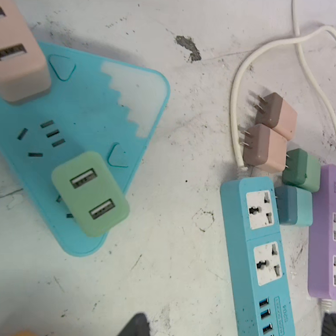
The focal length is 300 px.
In this picture, how far from the camera is the blue triangular socket at (81, 117)? Answer: Approx. 21.9 cm.
Which is the more faraway one, the green plug at (91, 193) or the surface at (87, 140)? Answer: The surface at (87, 140).
Depth of the surface at (231, 150) from the viewer? Answer: Approx. 32.1 cm.
